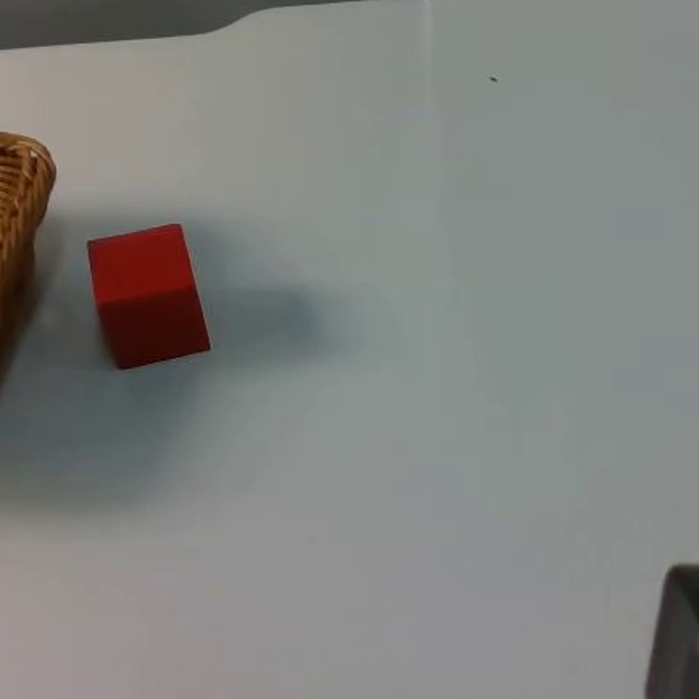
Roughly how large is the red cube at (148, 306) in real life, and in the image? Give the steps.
Real size ≈ 6.6 cm
Edges: (132, 234), (161, 359)
Size in the image = √((161 − 132)² + (359 − 234)²) = 128 px
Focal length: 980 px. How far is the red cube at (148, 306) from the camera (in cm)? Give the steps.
Depth = focal length × real size ÷ size in the image = 980 × 6.6 ÷ 128 = 50.5 cm
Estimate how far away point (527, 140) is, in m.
0.629
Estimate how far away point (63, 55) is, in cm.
72.8
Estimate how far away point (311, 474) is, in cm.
45.8
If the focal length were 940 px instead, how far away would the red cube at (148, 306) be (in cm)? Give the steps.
Depth = focal length × real size ÷ size in the image = 940 × 6.6 ÷ 128 = 48.5 cm
